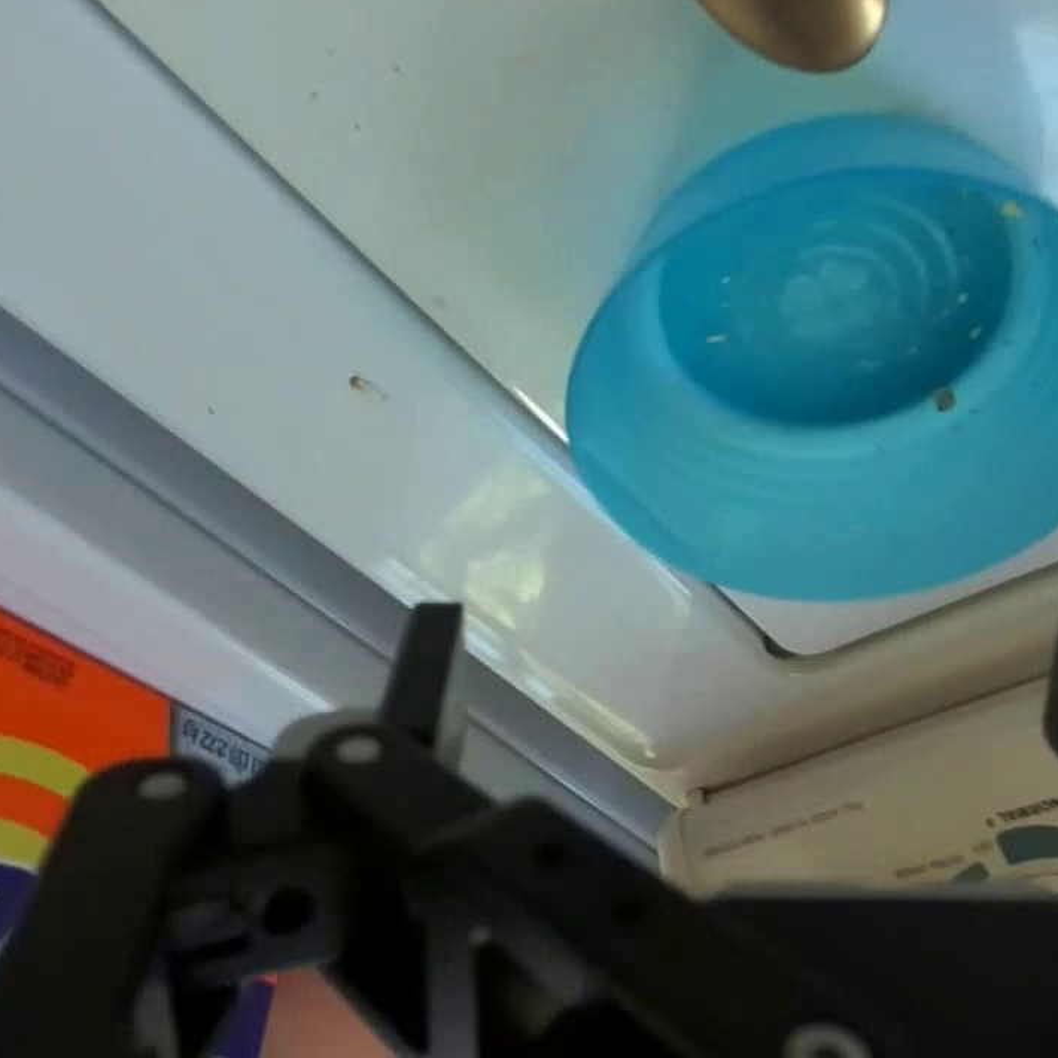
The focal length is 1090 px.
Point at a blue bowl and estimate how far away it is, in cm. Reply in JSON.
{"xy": [853, 493], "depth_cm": 29.8}
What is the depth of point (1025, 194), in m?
0.228
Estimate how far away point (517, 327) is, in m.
0.281
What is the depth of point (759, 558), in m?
0.304
